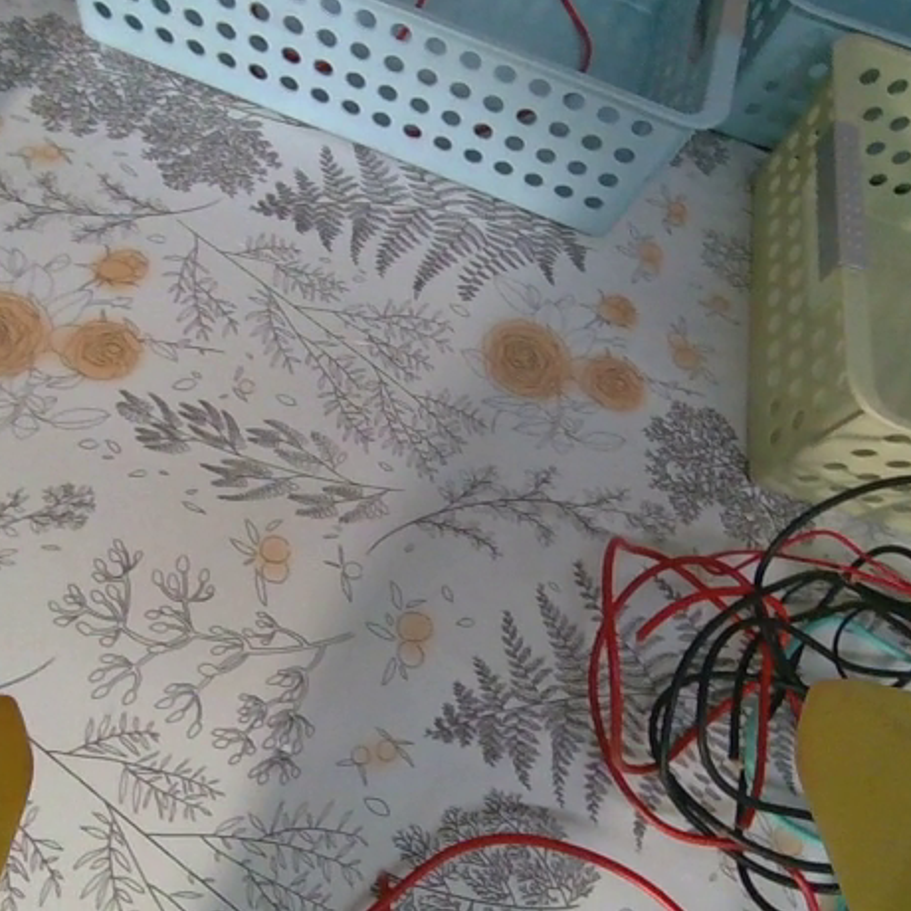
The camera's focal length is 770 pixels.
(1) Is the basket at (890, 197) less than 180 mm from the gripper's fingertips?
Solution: no
